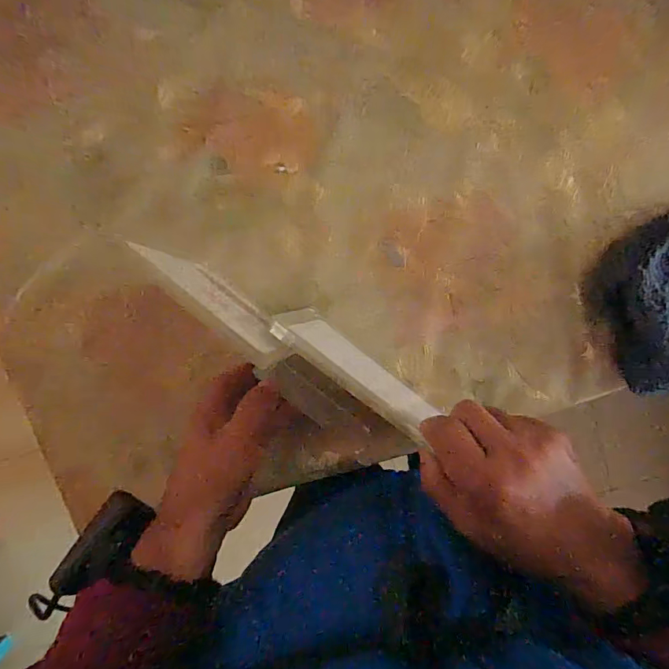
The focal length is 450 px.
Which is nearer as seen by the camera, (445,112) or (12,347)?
(445,112)

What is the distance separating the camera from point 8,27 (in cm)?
43.7

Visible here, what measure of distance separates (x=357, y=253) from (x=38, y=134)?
297 mm

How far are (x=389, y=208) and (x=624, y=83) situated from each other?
9.43 inches

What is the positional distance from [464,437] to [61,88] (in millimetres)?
454

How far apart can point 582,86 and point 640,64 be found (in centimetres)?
5.7

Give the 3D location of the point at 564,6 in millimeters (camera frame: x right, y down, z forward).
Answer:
(206, -290, 384)

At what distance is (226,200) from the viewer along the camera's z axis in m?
0.438

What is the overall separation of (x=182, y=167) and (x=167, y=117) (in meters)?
0.044

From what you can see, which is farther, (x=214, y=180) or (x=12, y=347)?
(x=12, y=347)

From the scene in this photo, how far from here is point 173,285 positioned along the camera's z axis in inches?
10.89

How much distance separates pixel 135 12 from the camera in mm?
428

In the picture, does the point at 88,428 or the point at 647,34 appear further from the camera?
the point at 88,428

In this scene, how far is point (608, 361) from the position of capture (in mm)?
404

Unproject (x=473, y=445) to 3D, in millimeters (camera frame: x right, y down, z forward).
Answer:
(82, 65, 249)

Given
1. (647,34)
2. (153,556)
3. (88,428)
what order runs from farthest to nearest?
1. (88,428)
2. (647,34)
3. (153,556)

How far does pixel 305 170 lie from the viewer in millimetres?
425

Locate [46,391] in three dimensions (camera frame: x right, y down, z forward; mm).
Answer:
(-278, 58, 485)

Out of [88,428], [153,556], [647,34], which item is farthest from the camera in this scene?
[88,428]

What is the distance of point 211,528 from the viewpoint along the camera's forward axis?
336mm

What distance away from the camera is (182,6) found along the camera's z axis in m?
0.422

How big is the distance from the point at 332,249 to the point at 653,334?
295 mm

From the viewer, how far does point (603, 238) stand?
1.272ft
